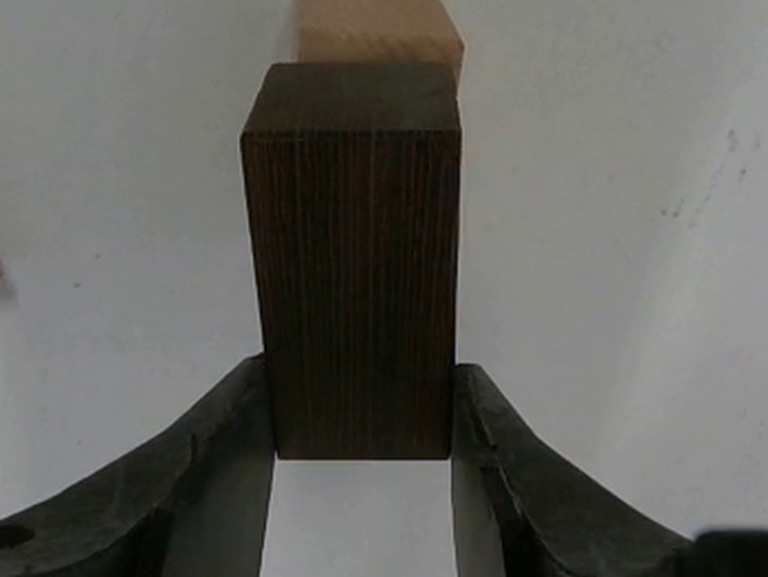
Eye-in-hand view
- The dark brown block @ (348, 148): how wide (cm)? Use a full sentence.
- The estimated width of the dark brown block @ (348, 148) is 3.0 cm.
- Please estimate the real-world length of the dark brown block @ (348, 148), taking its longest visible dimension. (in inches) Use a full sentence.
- The length of the dark brown block @ (348, 148) is about 2.6 in.
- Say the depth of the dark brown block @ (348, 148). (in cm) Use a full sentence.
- From the viewpoint of this photo, the dark brown block @ (348, 148) is 11.8 cm away.
